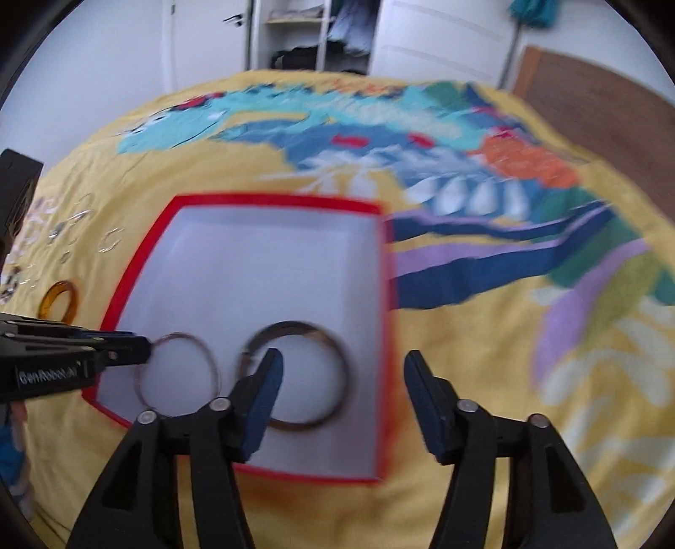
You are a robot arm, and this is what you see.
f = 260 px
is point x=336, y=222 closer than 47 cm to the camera yes
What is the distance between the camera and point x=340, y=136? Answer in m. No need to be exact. about 0.39 m
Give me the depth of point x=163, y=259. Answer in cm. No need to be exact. about 20 cm
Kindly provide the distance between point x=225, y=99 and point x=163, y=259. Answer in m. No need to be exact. about 0.62 m
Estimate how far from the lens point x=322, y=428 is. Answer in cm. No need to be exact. about 15 cm
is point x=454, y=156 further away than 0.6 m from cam no
